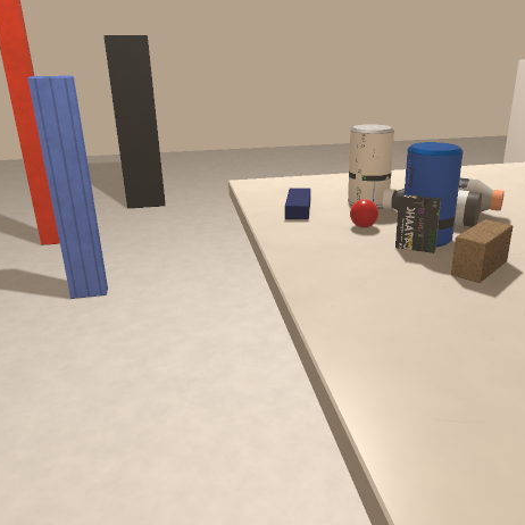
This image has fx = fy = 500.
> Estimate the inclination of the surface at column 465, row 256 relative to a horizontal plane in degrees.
90 degrees
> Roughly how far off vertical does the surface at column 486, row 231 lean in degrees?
90 degrees
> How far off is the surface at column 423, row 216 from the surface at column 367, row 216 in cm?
9.5 cm
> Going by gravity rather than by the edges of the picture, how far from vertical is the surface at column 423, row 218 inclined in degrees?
0 degrees
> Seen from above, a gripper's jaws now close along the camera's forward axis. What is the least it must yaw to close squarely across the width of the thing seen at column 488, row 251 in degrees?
45 degrees
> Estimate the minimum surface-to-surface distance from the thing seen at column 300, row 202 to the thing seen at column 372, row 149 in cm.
6.1 cm
